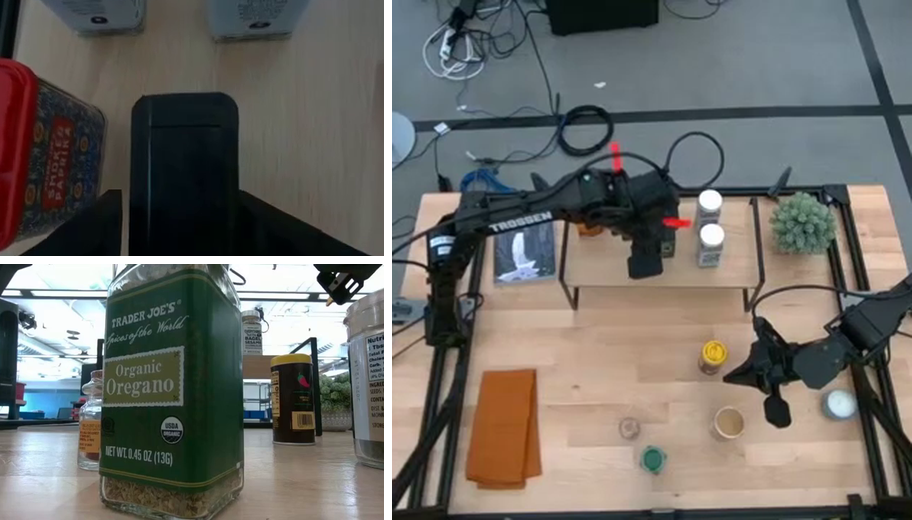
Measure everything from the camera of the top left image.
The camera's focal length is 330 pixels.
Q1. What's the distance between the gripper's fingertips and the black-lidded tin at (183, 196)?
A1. 2.1 cm

